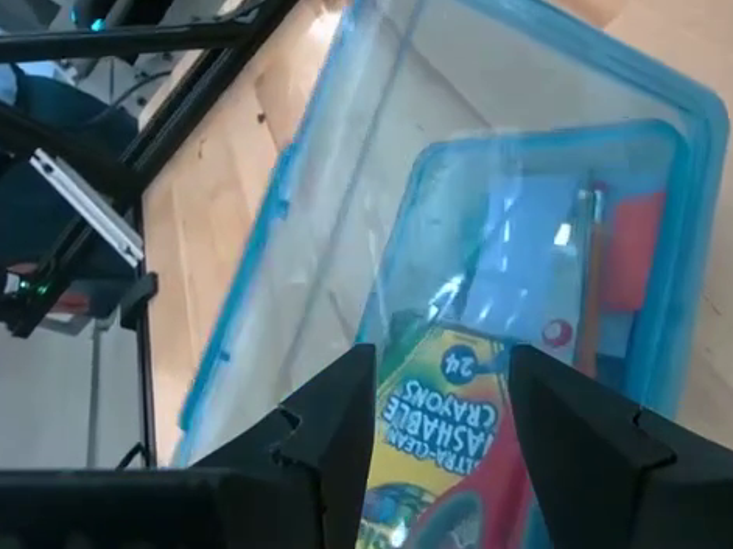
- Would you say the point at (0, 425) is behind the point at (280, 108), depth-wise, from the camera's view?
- yes
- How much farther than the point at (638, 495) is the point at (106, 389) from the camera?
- 2252 mm
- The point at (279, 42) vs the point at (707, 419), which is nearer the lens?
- the point at (707, 419)
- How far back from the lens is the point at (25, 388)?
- 3032 mm
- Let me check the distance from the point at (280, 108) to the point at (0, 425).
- 3461 mm
